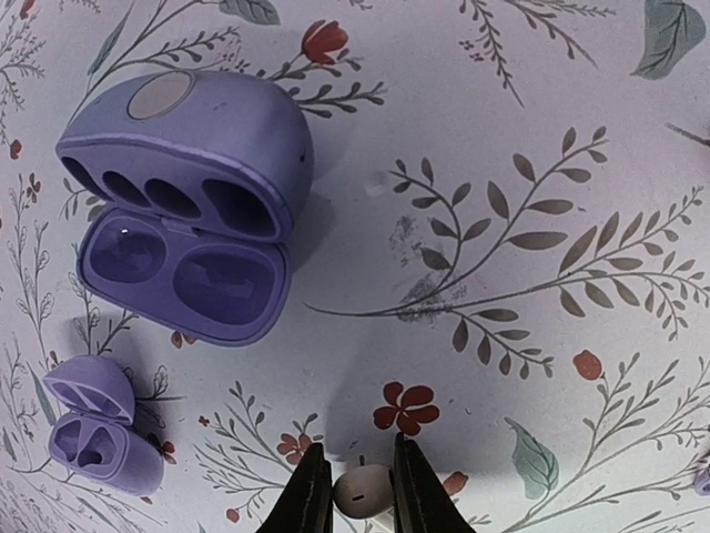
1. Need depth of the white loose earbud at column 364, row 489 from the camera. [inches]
3
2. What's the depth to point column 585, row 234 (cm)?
8
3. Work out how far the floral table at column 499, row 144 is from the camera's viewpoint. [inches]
3
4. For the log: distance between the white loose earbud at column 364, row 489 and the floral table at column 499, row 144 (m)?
0.09
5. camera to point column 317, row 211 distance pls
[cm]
9
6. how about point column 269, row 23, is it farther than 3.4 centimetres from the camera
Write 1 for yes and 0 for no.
1
